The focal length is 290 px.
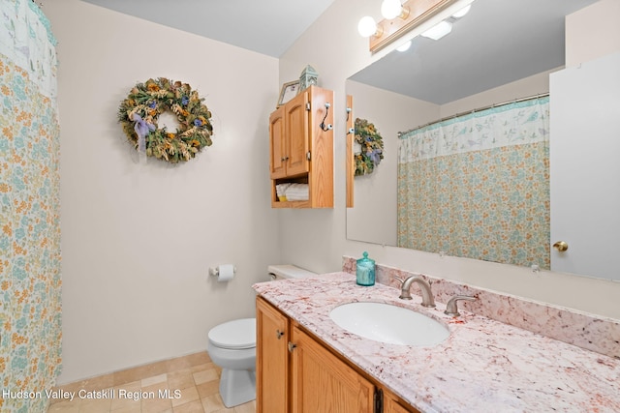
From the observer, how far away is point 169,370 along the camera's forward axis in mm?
2100

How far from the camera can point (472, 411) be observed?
1.72 feet

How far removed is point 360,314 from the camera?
119 cm

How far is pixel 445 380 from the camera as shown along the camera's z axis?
0.63m

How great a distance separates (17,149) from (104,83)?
903 mm

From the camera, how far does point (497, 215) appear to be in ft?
3.31

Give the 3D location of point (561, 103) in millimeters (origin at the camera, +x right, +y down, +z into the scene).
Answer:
(757, -309, 860)

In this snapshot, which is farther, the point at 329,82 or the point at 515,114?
the point at 329,82

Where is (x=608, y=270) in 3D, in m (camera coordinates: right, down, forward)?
(0.81, 0.17, 0.77)

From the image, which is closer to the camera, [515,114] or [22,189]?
[515,114]

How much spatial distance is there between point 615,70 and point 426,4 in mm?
773

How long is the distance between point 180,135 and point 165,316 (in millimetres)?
1357

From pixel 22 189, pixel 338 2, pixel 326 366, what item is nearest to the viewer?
pixel 326 366

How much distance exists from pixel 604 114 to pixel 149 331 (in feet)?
8.68

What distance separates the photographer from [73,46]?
187 centimetres

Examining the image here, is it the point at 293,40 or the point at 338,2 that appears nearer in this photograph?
the point at 338,2

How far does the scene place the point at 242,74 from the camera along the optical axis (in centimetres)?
244

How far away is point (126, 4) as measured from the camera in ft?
6.28

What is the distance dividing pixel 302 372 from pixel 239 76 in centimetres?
228

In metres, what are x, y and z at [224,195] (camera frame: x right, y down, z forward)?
(-0.71, -0.09, 2.37)

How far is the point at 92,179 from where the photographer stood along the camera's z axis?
76.0 inches

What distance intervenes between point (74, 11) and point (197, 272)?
195 cm

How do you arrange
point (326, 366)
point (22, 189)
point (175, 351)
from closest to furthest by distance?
1. point (326, 366)
2. point (22, 189)
3. point (175, 351)
